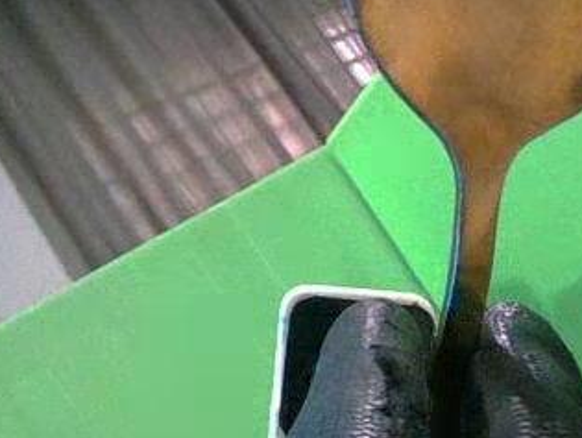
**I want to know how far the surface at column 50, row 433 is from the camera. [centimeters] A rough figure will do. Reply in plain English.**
The distance between the lens and the surface at column 50, row 433 is 71 cm.

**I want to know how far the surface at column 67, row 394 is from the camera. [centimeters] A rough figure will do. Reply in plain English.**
The distance between the lens and the surface at column 67, row 394 is 72 cm.

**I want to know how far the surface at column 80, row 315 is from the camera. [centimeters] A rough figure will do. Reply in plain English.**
The distance between the lens and the surface at column 80, row 315 is 75 cm.

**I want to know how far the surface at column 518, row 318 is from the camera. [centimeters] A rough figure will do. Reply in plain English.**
The distance between the lens and the surface at column 518, row 318 is 9 cm.

